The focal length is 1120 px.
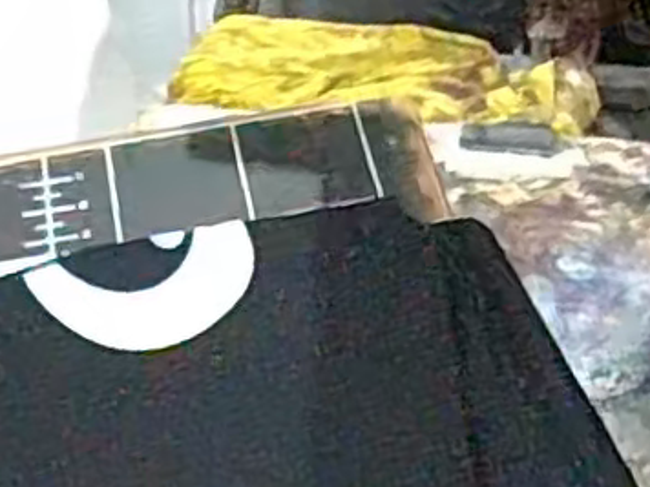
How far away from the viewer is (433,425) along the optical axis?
28.98 inches

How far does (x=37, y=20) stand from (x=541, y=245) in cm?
158.6

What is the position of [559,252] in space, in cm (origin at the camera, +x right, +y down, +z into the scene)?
(17.4, 0.7, 83.0)

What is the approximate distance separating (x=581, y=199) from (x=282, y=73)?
0.285 metres

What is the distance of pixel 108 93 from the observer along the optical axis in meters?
1.939

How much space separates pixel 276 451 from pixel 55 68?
58.73 inches

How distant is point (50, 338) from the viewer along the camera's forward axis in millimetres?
793

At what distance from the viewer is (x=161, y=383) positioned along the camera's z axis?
0.772 metres

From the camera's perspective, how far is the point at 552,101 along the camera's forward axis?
0.936m

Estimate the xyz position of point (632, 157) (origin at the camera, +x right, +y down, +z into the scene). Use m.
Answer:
(0.246, -0.068, 0.896)

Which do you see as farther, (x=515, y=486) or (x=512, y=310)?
(x=512, y=310)

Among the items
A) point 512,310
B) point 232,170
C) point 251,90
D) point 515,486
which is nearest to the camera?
point 515,486

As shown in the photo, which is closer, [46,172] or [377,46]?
[46,172]

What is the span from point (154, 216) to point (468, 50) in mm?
317

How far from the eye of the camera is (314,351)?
77.9cm

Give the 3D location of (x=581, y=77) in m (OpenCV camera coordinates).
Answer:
(0.221, -0.142, 0.964)

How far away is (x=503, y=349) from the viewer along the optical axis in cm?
76.4

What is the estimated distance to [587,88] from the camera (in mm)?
964

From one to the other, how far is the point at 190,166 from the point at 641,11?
1.673 ft

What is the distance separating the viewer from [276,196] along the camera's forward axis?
0.859 meters

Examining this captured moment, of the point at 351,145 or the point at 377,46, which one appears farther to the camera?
the point at 377,46

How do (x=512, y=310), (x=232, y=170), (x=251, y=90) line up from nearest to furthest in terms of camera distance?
(x=512, y=310) < (x=232, y=170) < (x=251, y=90)

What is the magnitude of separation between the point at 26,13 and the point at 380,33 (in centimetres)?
137.6
